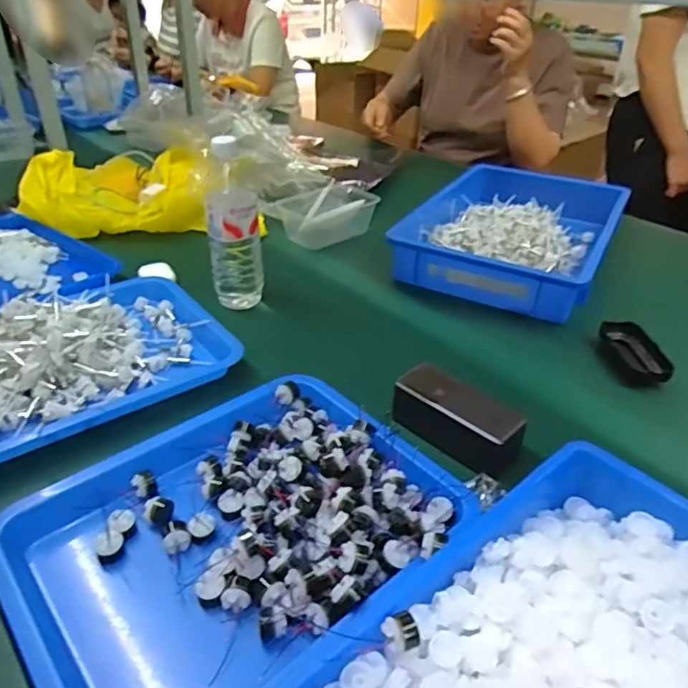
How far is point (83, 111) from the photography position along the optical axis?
70.71 inches

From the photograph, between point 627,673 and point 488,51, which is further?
point 488,51

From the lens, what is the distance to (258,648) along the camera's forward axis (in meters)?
0.391

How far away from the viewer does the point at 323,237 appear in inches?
40.27

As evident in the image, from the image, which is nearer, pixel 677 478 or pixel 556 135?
pixel 677 478

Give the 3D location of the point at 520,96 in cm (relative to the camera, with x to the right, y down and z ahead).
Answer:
(41.0, -57.6, 132.1)

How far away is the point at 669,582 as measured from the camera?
1.344 ft

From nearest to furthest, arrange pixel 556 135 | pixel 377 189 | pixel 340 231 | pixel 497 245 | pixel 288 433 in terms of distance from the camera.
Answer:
pixel 288 433 → pixel 497 245 → pixel 340 231 → pixel 377 189 → pixel 556 135

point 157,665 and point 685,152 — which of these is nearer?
point 157,665

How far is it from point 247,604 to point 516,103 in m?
1.288

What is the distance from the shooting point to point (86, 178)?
1.126 metres

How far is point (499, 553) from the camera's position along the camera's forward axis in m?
0.414

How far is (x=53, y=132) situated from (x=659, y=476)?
140.2cm

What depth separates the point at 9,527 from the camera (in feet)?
1.497

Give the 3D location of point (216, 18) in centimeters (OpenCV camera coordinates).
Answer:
(-48.9, -124.7, 217.8)

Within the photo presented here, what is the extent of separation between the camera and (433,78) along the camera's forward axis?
1575mm

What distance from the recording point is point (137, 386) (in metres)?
0.639

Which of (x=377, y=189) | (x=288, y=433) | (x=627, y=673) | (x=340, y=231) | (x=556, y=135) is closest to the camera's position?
(x=627, y=673)

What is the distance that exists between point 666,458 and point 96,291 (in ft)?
2.766

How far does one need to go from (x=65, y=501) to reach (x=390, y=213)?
2.506 ft

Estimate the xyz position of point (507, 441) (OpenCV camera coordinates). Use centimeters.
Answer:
(15.1, 9.0, 52.8)

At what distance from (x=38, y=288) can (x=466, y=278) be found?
626 millimetres

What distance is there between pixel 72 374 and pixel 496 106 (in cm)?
135.8
